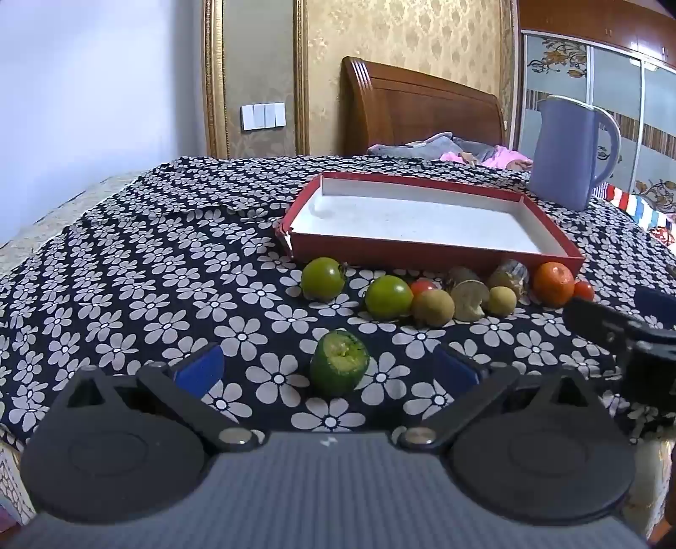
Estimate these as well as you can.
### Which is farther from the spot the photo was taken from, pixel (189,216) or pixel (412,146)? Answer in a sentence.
Pixel (412,146) is the farther one.

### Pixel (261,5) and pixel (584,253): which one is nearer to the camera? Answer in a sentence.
Pixel (584,253) is the nearer one.

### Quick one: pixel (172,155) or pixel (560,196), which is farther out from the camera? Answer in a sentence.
I'd go with pixel (172,155).

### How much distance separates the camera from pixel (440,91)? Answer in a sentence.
It's roughly 155.0 cm from the lens.

